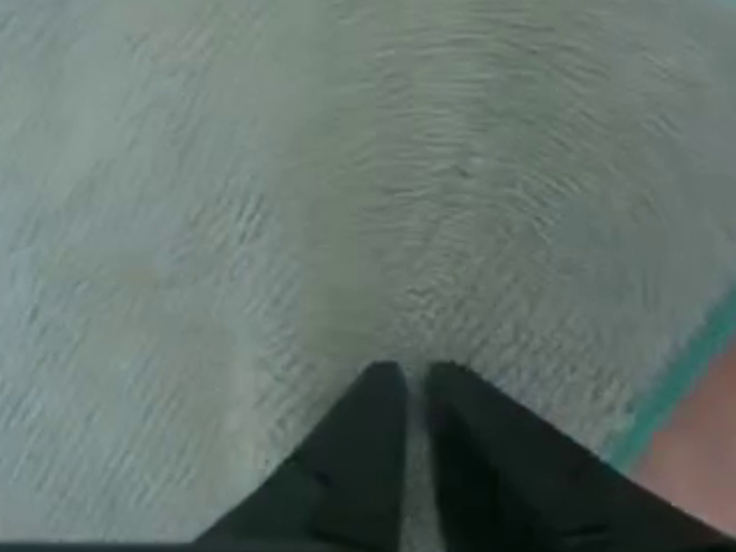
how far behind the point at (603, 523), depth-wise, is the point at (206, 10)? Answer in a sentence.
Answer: It's 4.0 centimetres farther away.
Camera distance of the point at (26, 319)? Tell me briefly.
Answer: Depth: 11.6 centimetres.
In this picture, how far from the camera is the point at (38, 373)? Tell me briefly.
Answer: About 11.7 centimetres from the camera.
